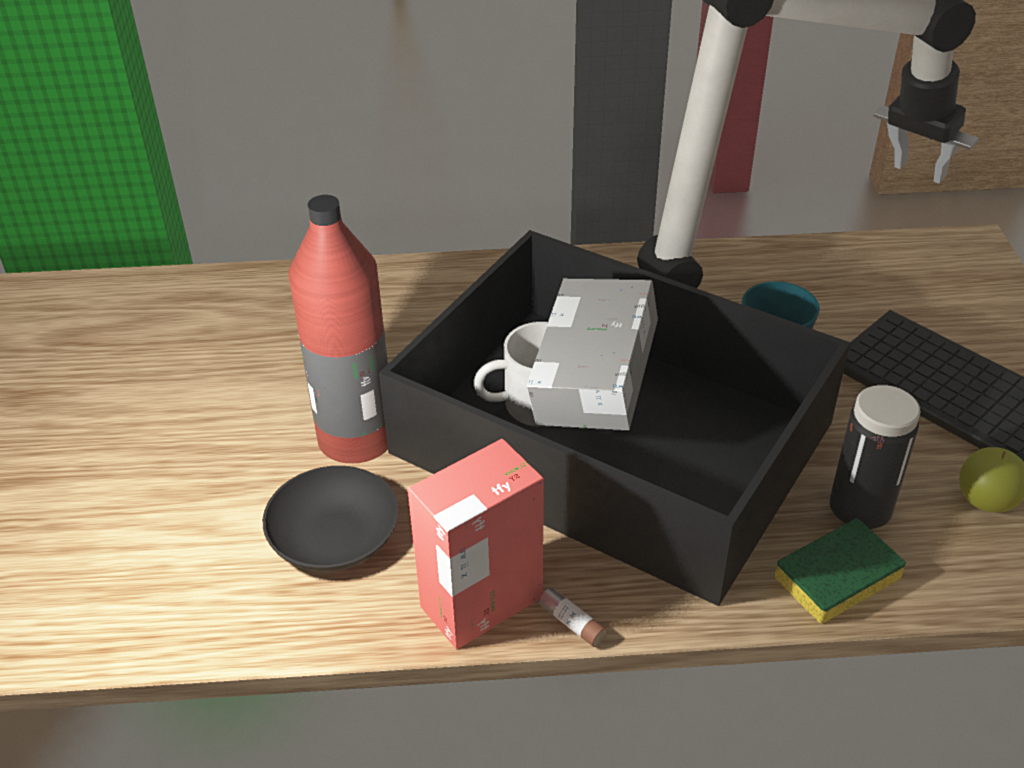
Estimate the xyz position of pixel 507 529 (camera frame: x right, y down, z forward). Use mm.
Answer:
(-4, 130, 1071)

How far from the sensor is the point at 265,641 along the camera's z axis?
1.143 m

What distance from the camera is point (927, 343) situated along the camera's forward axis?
142.6cm

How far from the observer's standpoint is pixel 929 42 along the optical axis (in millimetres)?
1298

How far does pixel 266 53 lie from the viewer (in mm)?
4046

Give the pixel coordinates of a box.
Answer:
(478, 541)

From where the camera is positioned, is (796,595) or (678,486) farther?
(678,486)

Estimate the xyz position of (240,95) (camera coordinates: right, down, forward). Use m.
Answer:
(-0.870, -0.924, 3.835)

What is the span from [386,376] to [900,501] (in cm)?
55.7

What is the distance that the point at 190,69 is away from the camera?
3969 mm

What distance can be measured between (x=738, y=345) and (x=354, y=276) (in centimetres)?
45.3

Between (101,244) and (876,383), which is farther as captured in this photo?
(101,244)

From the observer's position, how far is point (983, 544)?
121.9 cm

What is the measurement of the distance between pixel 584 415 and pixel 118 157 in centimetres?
135.5

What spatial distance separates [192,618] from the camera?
1.164 meters

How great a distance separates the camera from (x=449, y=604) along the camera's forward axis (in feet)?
3.586

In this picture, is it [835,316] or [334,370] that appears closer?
[334,370]

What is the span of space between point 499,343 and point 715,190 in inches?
81.40
